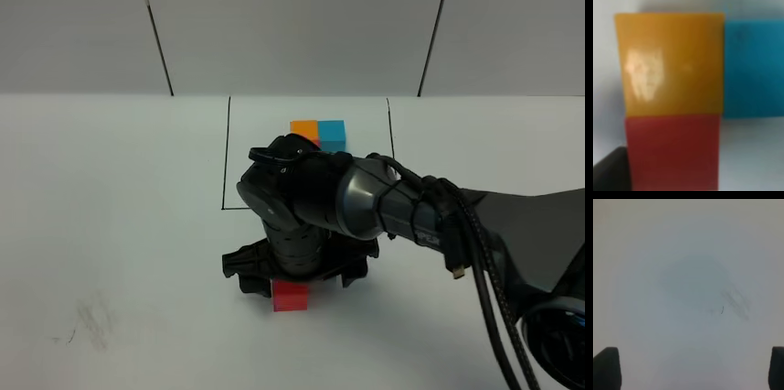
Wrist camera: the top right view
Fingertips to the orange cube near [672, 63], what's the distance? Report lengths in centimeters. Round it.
5 cm

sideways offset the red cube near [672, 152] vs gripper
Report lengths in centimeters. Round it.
left by 2 cm

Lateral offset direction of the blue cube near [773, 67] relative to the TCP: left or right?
right

